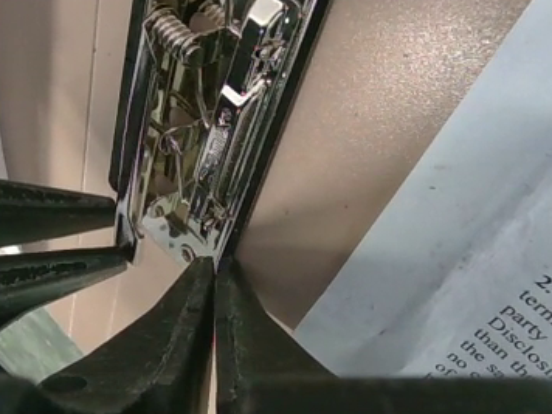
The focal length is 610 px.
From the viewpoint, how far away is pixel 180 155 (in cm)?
13.2

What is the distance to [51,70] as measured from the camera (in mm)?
165

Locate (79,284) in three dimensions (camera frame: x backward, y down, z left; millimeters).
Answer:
(-144, 19, 47)

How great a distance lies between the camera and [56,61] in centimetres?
16.0

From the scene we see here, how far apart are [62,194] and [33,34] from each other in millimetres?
51

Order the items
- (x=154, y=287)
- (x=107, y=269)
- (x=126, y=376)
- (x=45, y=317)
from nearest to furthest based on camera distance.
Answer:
(x=126, y=376)
(x=107, y=269)
(x=154, y=287)
(x=45, y=317)

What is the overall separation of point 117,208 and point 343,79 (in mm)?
71

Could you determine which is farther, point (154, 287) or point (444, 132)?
point (154, 287)

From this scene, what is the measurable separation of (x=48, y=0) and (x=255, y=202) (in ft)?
0.252

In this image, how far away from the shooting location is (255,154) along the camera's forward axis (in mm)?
119

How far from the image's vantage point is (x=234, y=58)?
11.0cm

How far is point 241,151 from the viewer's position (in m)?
0.121

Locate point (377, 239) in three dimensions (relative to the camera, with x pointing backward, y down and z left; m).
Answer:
(-0.114, 0.006, -0.018)

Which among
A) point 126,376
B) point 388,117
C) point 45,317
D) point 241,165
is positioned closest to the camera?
point 126,376

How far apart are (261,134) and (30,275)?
0.195ft

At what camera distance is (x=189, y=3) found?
11.0 cm

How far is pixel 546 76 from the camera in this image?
0.082m

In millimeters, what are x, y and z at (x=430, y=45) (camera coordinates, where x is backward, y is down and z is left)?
(-90, -24, -22)

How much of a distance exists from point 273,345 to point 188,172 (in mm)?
55

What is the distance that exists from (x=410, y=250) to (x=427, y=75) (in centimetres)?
3.3

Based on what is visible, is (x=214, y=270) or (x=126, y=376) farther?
(x=214, y=270)

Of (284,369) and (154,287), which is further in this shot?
(154,287)

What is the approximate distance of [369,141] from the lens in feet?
0.344
